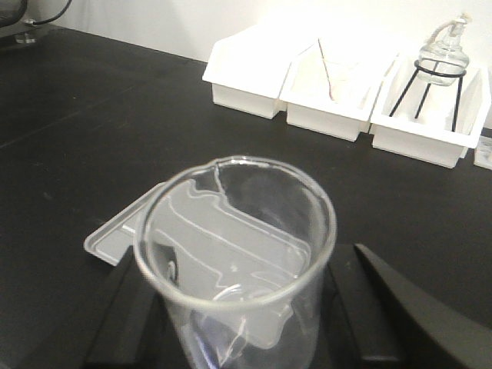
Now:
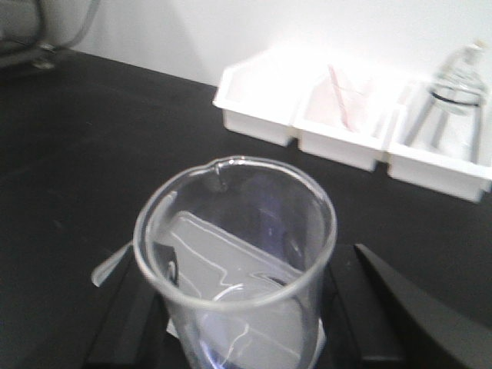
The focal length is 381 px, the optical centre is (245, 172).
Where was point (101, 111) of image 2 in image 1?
[86, 86]
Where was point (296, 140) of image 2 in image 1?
[283, 113]
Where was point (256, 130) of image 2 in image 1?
[243, 103]
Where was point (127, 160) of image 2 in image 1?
[115, 133]
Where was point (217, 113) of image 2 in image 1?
[203, 87]
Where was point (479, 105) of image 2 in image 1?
[459, 76]
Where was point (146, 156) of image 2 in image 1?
[134, 130]
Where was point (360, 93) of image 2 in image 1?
[346, 66]
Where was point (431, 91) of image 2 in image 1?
[415, 63]
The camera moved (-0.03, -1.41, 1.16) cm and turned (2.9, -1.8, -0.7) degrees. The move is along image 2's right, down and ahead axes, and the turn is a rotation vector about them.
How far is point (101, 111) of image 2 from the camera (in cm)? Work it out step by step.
In image 1: (86, 86)
Lens distortion: small
With the camera's turn undone = (86, 86) rotated by (-2.9, 1.8, 0.7) degrees = (102, 105)
Disparity in y = 105 - 111 = -6 px, too small to triangulate
Estimated depth ≈ 79.4 cm
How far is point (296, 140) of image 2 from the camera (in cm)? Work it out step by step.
In image 1: (283, 113)
Lens distortion: small
With the camera's turn undone = (283, 113) rotated by (-2.9, 1.8, 0.7) degrees = (295, 133)
Disparity in y = 133 - 140 = -7 px, too small to triangulate
Estimated depth ≈ 72.3 cm
